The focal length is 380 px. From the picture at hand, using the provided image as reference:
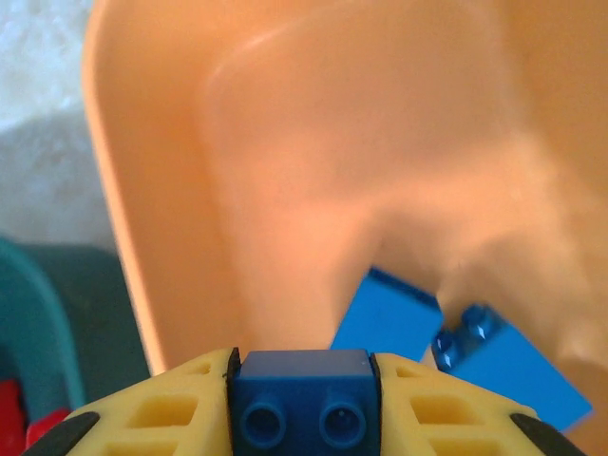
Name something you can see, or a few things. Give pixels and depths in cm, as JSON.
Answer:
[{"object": "blue lego", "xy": [304, 375], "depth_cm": 7.1}]

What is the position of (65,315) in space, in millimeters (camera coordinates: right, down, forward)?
(-86, 30, 134)

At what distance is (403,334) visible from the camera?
136 mm

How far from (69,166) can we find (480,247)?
21.8cm

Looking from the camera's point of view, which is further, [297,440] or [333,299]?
[333,299]

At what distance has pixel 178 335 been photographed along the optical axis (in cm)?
13.4

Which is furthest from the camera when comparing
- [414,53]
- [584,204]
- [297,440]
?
[414,53]

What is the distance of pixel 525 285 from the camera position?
15.4 cm

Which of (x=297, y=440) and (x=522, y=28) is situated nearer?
(x=297, y=440)

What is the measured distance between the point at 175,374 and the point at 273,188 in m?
0.11

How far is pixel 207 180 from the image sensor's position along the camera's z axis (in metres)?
0.18

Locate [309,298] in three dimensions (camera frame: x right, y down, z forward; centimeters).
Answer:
(0.2, 3.1, 17.6)

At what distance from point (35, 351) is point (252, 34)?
214 millimetres

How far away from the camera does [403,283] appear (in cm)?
16.0

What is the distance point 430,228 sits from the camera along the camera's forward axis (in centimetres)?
16.2

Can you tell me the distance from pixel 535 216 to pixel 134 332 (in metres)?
0.18

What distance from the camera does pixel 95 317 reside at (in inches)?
5.89

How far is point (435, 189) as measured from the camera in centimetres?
16.1
